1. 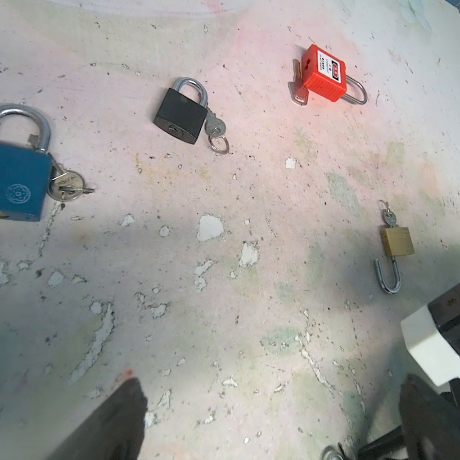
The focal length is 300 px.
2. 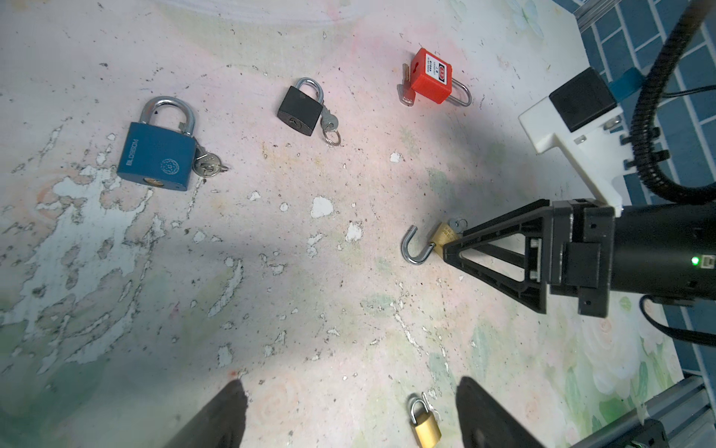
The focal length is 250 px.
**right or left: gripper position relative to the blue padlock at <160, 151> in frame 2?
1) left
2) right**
2

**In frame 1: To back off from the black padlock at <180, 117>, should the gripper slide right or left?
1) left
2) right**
2

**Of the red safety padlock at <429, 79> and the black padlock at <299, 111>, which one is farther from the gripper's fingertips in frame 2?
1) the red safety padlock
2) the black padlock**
1

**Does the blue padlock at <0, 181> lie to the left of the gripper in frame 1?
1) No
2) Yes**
2

